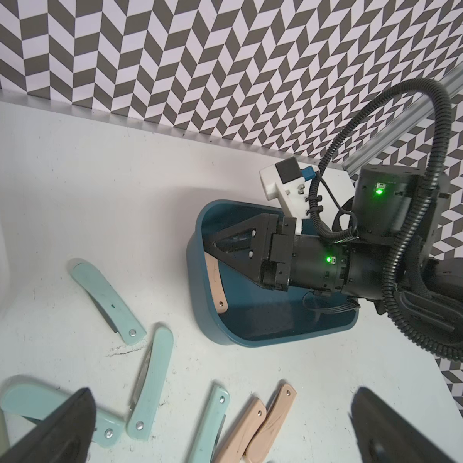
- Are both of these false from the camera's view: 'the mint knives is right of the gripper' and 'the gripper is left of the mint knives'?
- yes
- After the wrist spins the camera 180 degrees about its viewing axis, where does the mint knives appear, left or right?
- right
